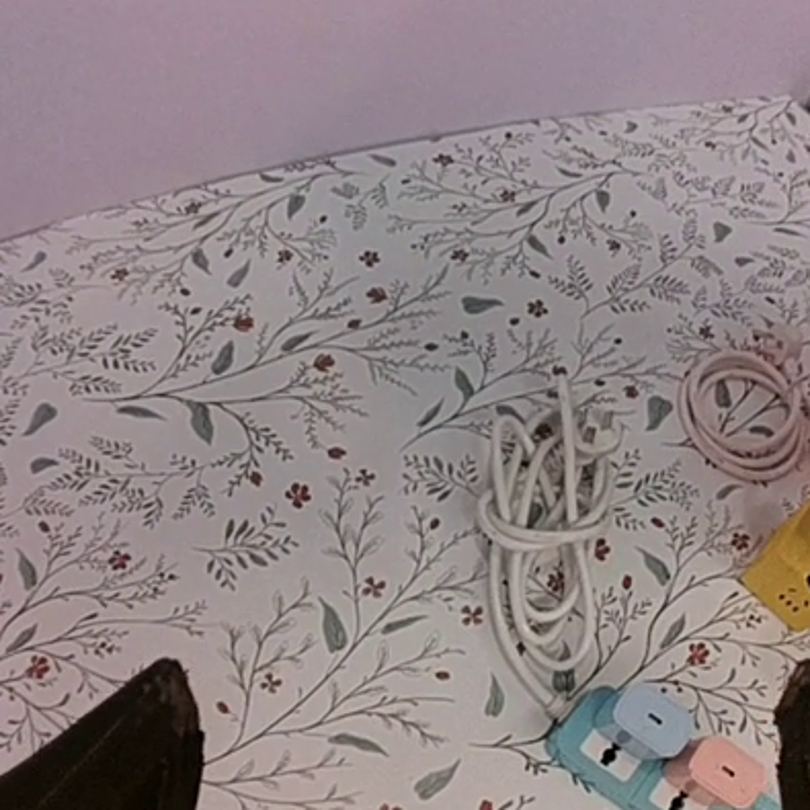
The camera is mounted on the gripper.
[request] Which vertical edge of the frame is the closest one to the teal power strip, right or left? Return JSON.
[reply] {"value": "right"}
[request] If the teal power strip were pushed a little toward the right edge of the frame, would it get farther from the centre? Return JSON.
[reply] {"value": "yes"}
